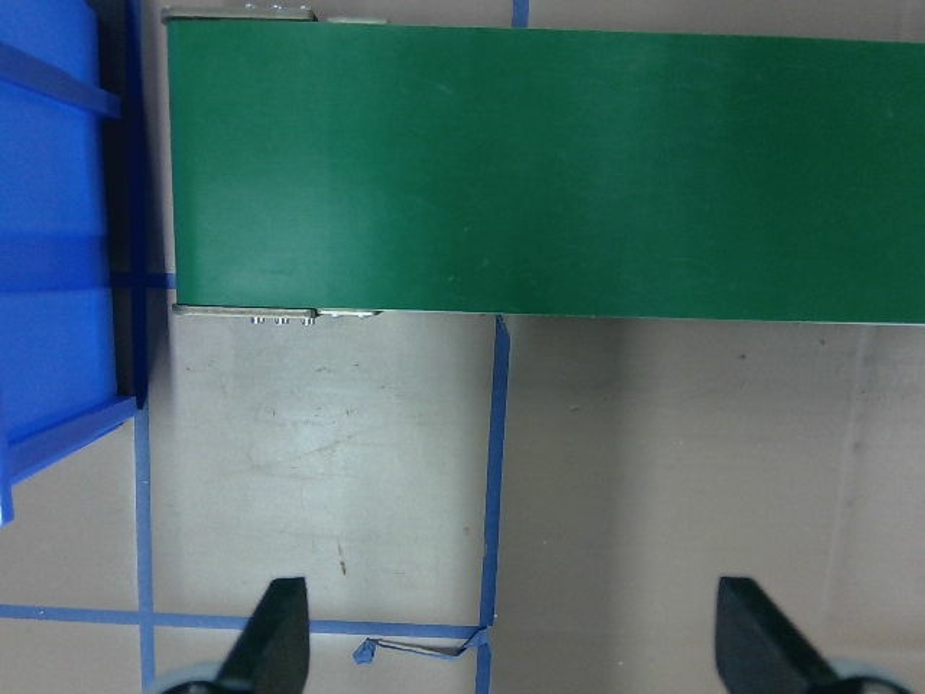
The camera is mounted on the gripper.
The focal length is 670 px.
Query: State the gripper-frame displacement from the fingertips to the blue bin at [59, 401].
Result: The end effector reaches the blue bin with its fingertips after moving 0.243 m left, 0.004 m up and 0.217 m forward.
